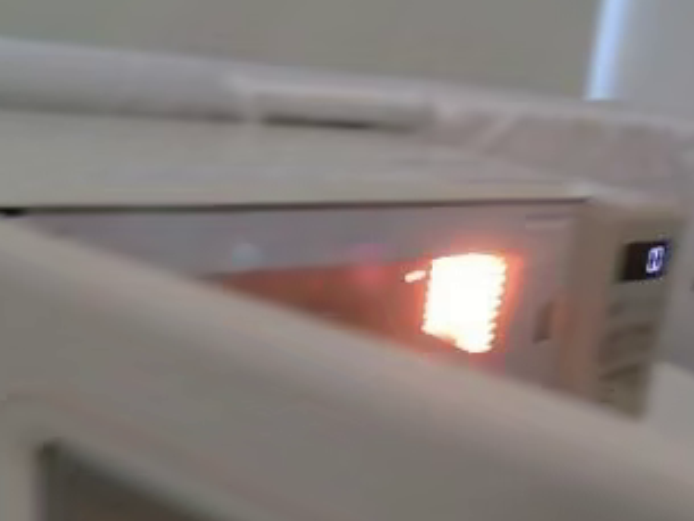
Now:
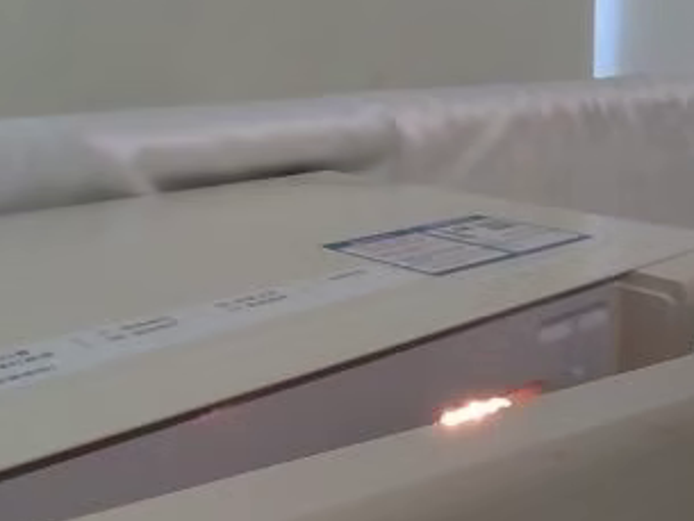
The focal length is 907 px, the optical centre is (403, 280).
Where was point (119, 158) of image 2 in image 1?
[244, 94]
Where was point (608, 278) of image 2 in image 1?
[574, 199]
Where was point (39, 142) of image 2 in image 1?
[191, 72]
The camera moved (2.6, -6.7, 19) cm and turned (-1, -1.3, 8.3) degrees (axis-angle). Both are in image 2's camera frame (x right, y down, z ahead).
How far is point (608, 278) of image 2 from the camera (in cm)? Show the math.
Match in image 1: (574, 199)
Lens distortion: small
With the camera's turn undone = (574, 199) rotated by (1, 1.3, -8.3) degrees = (581, 157)
Shift in y = 157 - 278 = -121 px
Pixels from centre = 157 - 280 = -123 px
Depth = (focal length * move down - pixels from centre * move ahead) / shift = (907 * (-6.7) - (-123) * 19) / (-121) = (-6076.9 - (-2337)) / (-121) = -3739.9 / (-121) = 30.9 cm
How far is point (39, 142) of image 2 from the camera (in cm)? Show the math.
Match in image 1: (191, 72)
Lens distortion: small
With the camera's turn undone = (191, 72) rotated by (1, 1.3, -8.3) degrees = (183, 88)
Shift in x = 183 - 39 = 144 px
Pixels from centre = 183 - 403 = -220 px
Depth = (focal length * move right - pixels from centre * move ahead) / shift = (907 * 2.6 - (-220) * 19) / 144 = (2358.2 - (-4180)) / 144 = 6538.2 / 144 = 45.4 cm
